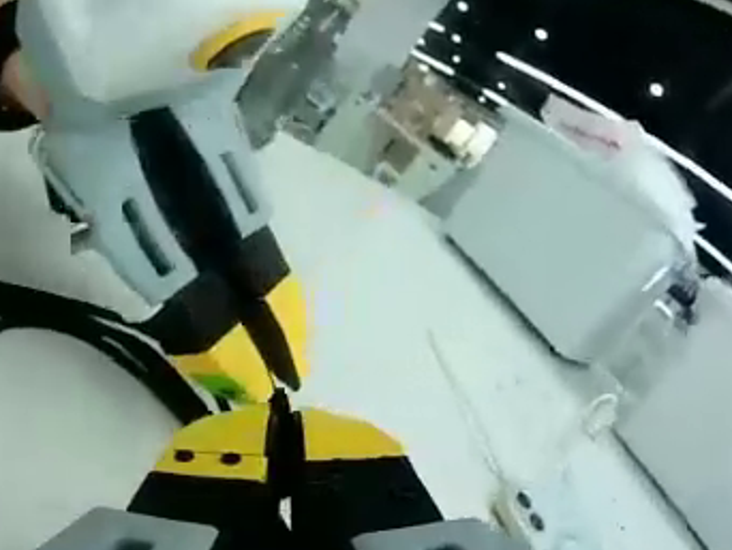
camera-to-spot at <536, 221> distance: 28.2 in
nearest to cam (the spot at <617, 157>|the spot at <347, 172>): the spot at <617, 157>
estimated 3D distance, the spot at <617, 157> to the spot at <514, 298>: 11.2 in
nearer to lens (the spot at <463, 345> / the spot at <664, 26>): the spot at <463, 345>
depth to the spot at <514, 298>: 28.9 in
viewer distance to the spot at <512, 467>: 11.9 in
